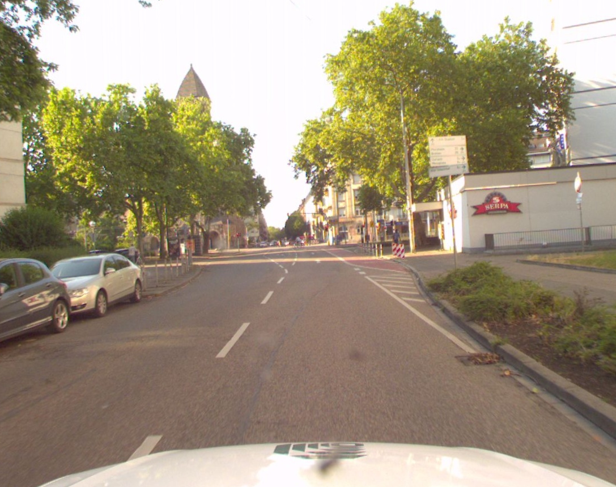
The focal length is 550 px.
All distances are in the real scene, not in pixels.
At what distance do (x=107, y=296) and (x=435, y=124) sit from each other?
2887 centimetres

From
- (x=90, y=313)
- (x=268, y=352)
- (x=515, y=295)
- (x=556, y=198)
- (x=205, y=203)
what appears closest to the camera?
(x=268, y=352)

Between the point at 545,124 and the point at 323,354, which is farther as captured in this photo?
the point at 545,124

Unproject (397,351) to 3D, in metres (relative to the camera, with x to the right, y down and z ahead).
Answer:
(1.19, 1.41, 7.31)

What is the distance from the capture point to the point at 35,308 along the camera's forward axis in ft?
31.6

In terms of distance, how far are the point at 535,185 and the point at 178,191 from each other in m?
43.8

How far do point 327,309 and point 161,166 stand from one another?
43.9m

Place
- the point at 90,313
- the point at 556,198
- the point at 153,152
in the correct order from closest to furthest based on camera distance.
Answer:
the point at 90,313 → the point at 556,198 → the point at 153,152

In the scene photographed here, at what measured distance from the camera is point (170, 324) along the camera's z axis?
1060cm

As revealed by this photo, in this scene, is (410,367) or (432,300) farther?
(432,300)

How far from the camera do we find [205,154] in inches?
2551

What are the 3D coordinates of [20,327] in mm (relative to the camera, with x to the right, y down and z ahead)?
(-4829, 1387, 9295)

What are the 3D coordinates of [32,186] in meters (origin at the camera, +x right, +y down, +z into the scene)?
(-29.41, -6.04, 58.80)

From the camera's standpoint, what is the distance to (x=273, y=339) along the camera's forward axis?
8.36 meters

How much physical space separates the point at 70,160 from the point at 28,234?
66.6 feet

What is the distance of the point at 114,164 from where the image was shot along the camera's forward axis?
46.9 metres

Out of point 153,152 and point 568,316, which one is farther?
point 153,152

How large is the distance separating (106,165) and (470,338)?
4404 centimetres

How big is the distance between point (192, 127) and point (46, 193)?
64.4 ft

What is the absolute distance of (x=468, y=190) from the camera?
30.5 metres

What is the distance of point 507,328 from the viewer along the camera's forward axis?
26.7ft

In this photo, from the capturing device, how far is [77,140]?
47024 millimetres

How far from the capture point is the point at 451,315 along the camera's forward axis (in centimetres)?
1007
